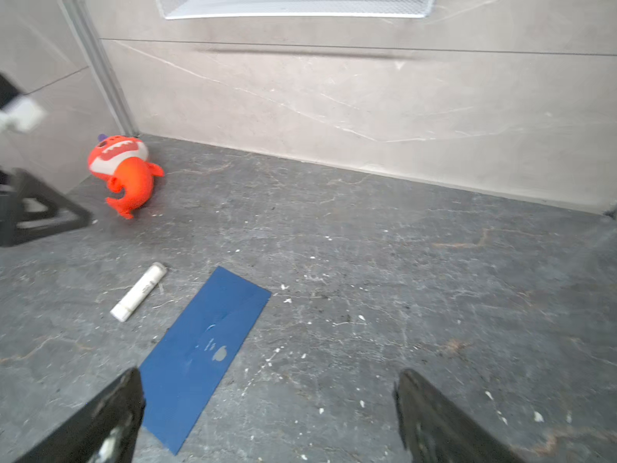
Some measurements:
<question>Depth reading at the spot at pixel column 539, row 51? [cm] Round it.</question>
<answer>46</answer>
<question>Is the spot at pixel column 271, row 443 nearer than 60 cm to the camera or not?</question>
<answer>yes</answer>
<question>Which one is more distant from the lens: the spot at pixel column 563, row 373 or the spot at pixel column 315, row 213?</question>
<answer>spot at pixel column 315, row 213</answer>
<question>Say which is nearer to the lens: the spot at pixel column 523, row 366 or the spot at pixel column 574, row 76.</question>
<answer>spot at pixel column 523, row 366</answer>
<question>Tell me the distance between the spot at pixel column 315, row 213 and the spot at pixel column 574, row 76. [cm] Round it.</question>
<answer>45</answer>
